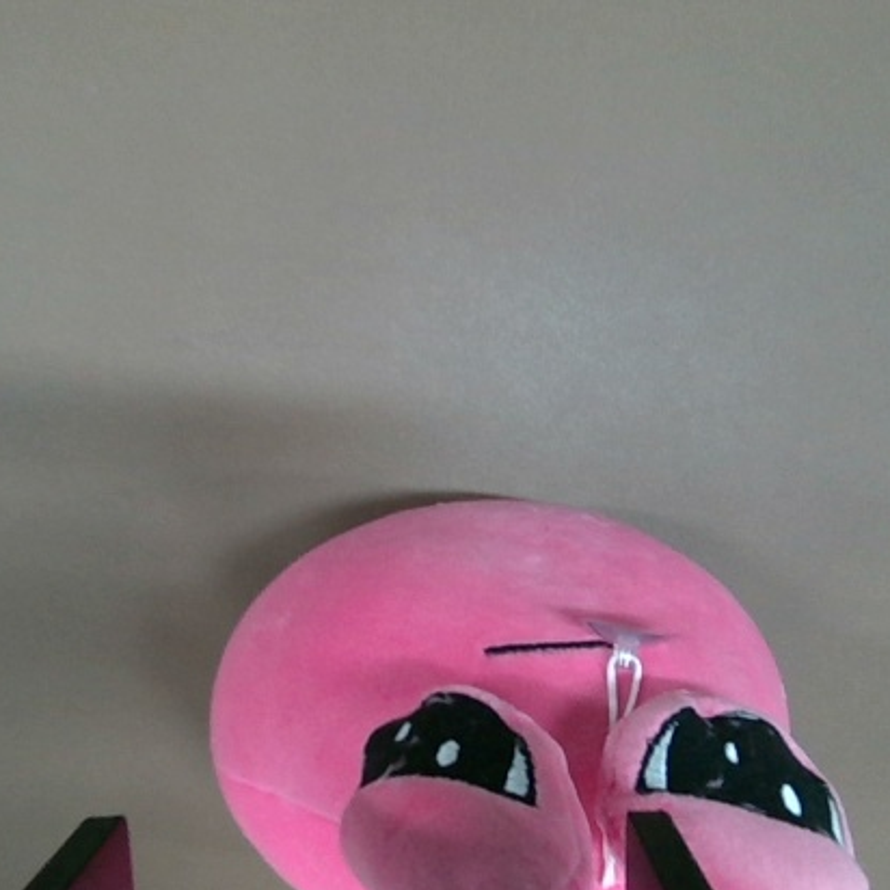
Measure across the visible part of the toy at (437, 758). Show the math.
Real span: about 17.0 cm
Opposite edges: (223, 791), (785, 706)
Apparent span = sqrt((785 - 223)^2 + (791 - 706)^2) = 568 px
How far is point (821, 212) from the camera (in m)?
0.318
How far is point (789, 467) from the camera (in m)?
0.334
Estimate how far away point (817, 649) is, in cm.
34.7
